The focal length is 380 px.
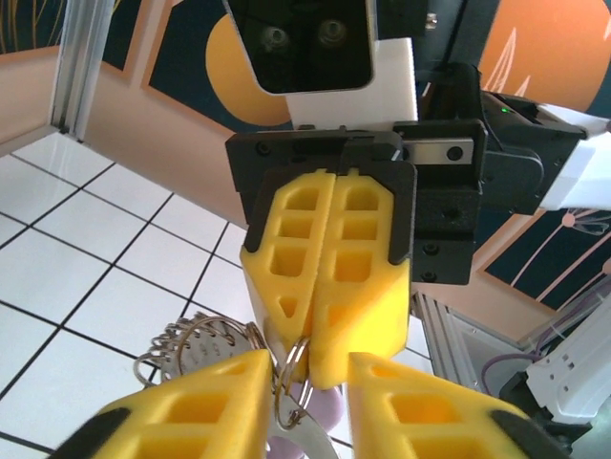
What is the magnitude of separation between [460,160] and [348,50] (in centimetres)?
6.2

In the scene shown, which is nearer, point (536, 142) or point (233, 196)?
point (536, 142)

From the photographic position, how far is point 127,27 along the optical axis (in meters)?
0.566

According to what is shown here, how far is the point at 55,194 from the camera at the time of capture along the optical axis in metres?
0.486

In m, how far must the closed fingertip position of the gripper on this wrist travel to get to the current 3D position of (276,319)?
0.015

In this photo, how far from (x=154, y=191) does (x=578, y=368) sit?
1.991 feet

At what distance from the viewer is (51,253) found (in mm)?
419

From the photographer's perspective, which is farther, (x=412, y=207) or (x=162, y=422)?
(x=412, y=207)

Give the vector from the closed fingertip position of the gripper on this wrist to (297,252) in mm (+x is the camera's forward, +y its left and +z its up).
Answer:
(20, 3, 28)

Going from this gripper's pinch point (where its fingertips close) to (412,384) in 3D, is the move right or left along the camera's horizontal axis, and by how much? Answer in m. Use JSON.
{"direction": "right", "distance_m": 0.020}

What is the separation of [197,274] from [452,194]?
420 mm

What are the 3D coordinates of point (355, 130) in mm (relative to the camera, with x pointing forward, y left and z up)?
(158, -22, 42)

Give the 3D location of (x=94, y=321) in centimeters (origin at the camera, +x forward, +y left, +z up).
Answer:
(38.8, 21.7, -9.3)

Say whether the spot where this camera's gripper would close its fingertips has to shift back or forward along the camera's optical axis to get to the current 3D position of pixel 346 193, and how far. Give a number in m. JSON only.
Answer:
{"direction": "forward", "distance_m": 0.029}

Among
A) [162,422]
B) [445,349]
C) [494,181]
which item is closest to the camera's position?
[162,422]

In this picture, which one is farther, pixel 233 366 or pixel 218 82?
pixel 218 82

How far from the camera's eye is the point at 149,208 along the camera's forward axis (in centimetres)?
55.7

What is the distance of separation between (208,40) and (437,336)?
635 mm

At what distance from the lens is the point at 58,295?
38.9 cm

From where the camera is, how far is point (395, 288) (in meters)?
0.101

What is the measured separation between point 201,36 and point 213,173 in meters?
0.221

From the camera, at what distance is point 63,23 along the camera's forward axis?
534mm

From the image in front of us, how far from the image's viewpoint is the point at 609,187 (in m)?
0.240

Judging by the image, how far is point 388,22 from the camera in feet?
0.387

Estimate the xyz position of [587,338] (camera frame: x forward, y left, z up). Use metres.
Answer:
(0.414, -0.315, -0.118)

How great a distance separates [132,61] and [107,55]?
4.0cm

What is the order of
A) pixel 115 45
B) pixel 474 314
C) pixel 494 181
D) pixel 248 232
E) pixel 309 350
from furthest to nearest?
pixel 474 314 > pixel 115 45 > pixel 494 181 > pixel 248 232 > pixel 309 350
